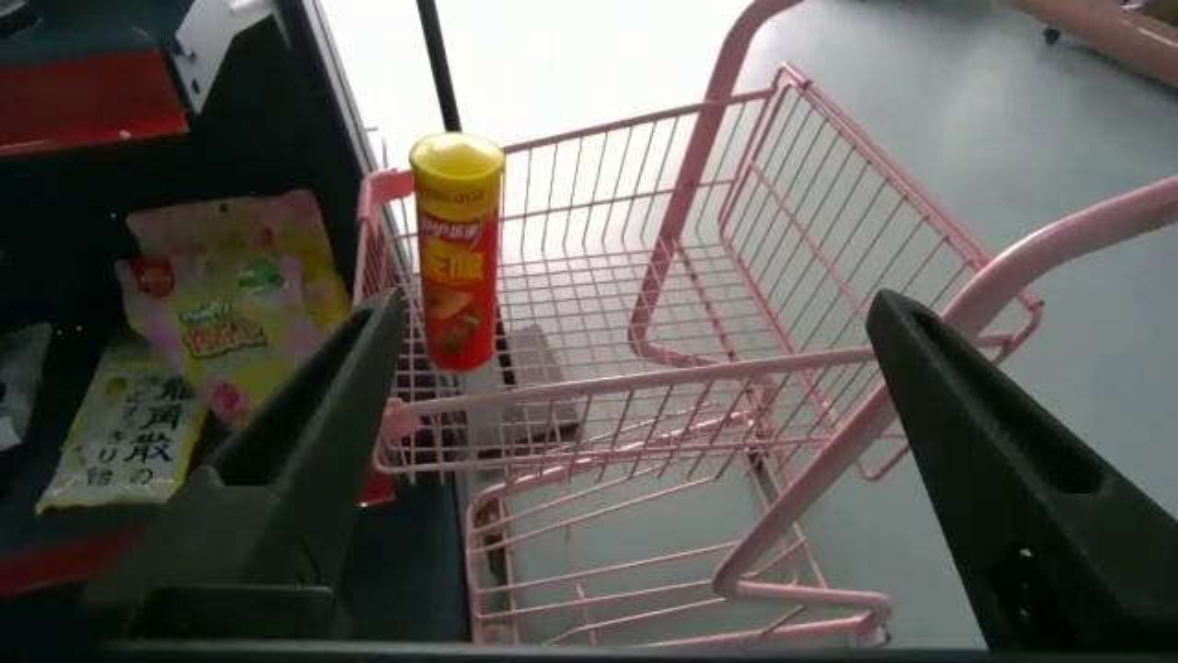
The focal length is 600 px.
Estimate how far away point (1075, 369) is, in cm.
145.5
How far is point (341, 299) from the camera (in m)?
0.652
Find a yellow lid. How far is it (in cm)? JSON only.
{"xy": [457, 155], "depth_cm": 44.4}
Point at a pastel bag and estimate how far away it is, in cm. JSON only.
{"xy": [232, 293], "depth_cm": 54.7}
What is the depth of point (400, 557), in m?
0.957
